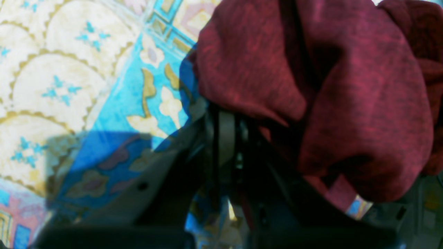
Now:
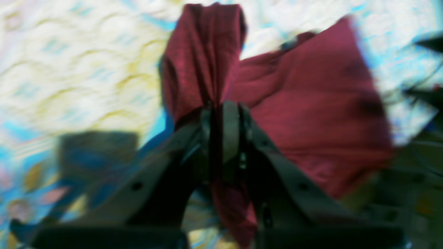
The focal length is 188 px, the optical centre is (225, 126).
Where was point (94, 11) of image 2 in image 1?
out of view
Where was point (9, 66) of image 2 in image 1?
out of view
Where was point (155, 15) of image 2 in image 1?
out of view
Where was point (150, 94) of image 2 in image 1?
[84, 82]
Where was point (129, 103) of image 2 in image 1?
[45, 97]
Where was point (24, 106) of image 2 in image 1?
out of view
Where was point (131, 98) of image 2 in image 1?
[48, 88]
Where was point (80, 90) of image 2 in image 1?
out of view
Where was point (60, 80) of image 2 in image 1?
out of view
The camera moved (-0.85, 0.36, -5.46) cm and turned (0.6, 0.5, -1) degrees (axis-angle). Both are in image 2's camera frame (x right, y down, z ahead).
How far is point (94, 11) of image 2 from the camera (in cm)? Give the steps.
Same point in image 1: out of view, so can't triangulate
Depth ≈ 11.9 cm
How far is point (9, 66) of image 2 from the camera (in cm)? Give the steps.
Same point in image 1: out of view, so can't triangulate
Depth ≈ 10.1 cm
